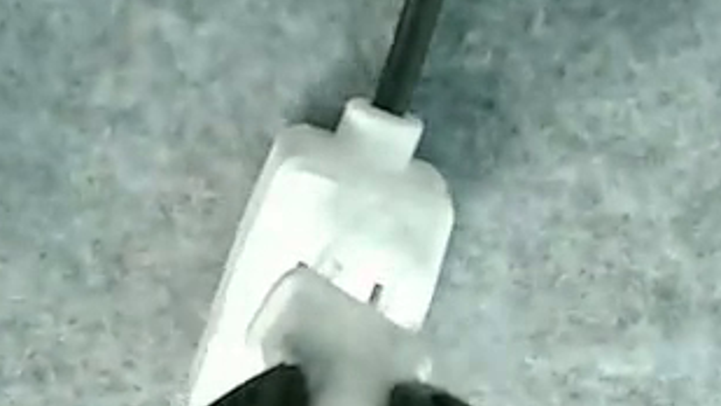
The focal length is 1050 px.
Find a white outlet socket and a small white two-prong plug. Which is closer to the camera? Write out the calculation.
White outlet socket: at (339, 246), depth ~ 14.4 cm
Small white two-prong plug: at (330, 386), depth ~ 12.3 cm
Comparison: 12.3 < 14.4
Answer: small white two-prong plug
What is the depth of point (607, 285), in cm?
17.6
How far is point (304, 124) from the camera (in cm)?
16.2
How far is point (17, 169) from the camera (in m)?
0.164
